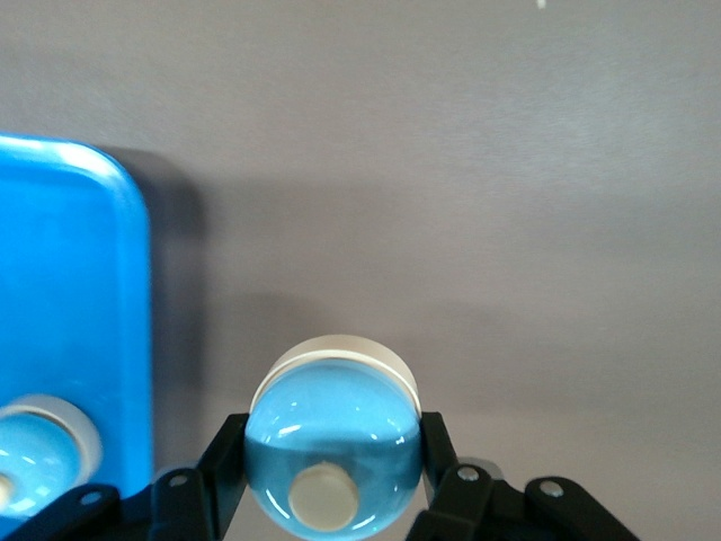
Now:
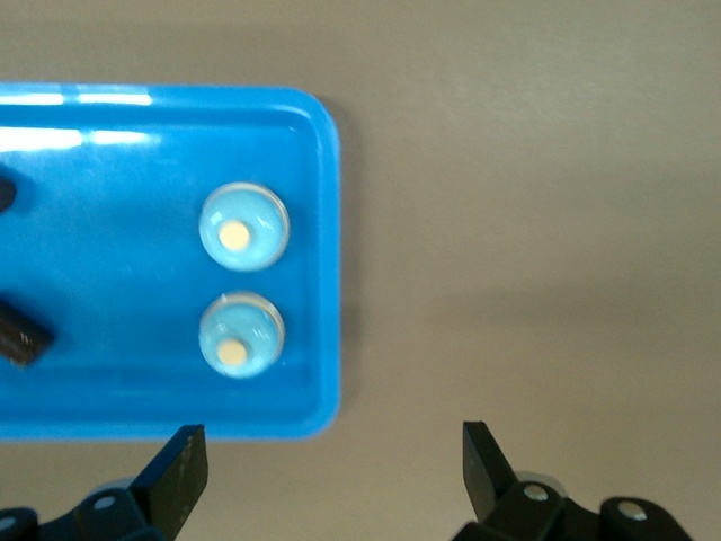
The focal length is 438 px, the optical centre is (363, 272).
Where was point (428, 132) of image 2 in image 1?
[295, 212]
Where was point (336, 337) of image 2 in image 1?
[144, 479]
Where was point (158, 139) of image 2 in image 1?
out of view
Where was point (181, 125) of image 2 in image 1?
out of view
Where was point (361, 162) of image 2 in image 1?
[202, 243]
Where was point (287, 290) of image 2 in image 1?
[103, 398]
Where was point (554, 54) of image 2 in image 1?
[477, 121]
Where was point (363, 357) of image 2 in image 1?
hidden
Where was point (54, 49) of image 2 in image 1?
out of view
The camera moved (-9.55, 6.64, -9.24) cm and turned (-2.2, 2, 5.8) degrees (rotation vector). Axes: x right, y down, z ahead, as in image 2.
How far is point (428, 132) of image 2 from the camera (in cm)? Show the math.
Same point in image 1: (295, 212)
Lens distortion: small
With the camera's turn undone = (295, 212) rotated by (2.2, -2, -5.8) degrees = (272, 202)
Disparity in x = 272 - 428 = -156 px
Pixels from centre = 272 - 363 = -91 px
Depth = (focal length × move right - pixels from centre × move ahead) / disparity = (438 × (-9.55) - (-91) × (-9.24)) / (-156) = (-4182.9 - 840.84) / (-156) = -5023.74 / (-156) = 32.2 cm
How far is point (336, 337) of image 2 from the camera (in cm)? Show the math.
Same point in image 1: (144, 479)
Lens distortion: small
With the camera's turn undone = (144, 479) rotated by (2.2, -2, -5.8) degrees = (150, 484)
Disparity in x = 150 - 336 = -186 px
Pixels from centre = 150 - 363 = -213 px
Depth = (focal length × move right - pixels from centre × move ahead) / disparity = (438 × (-9.55) - (-213) × (-9.24)) / (-186) = (-4182.9 - 1968.12) / (-186) = -6151.02 / (-186) = 33.1 cm
